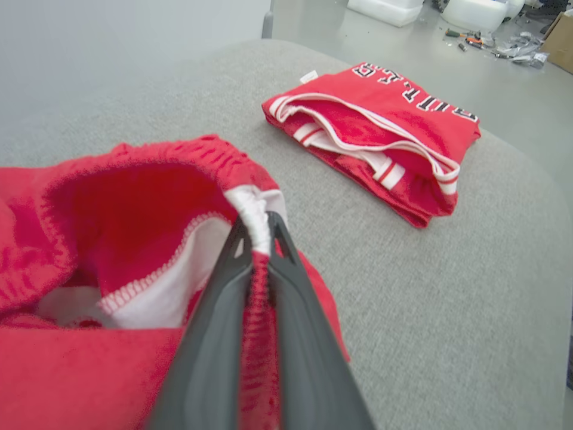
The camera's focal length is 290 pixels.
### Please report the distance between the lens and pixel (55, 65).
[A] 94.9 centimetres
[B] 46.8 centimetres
[B] 46.8 centimetres

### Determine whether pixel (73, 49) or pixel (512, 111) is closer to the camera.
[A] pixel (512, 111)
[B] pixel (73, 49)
[B] pixel (73, 49)

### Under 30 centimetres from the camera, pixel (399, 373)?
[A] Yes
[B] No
[A] Yes

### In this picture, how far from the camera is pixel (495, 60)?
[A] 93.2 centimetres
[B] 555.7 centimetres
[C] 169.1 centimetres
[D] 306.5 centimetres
[C] 169.1 centimetres

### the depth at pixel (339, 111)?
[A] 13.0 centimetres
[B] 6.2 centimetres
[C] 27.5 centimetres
[C] 27.5 centimetres

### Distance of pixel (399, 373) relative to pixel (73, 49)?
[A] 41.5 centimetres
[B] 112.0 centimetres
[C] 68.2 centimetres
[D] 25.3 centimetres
[C] 68.2 centimetres

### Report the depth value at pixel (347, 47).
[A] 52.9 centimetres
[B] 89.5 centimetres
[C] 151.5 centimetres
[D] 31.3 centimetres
[C] 151.5 centimetres

